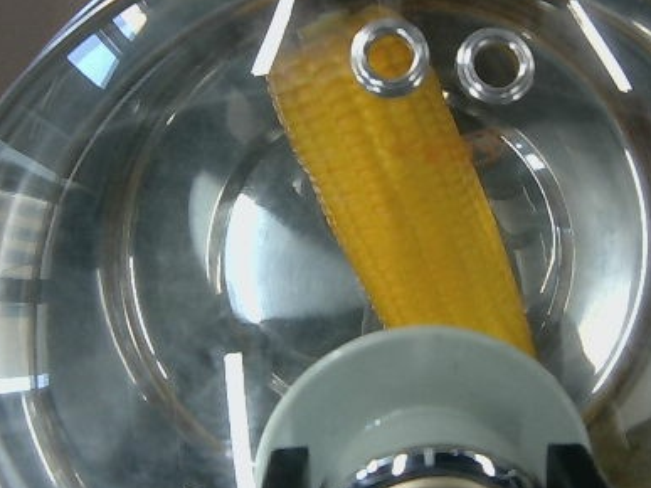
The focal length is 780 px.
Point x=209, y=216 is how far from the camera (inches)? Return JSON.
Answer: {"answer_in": 10.6}
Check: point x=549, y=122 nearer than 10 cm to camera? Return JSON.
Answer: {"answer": false}
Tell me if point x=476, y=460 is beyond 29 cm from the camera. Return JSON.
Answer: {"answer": false}
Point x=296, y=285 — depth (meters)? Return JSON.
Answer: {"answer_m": 0.297}
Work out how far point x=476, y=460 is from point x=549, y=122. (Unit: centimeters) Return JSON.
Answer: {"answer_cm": 14.1}
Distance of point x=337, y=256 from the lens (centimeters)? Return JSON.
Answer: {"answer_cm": 29.5}
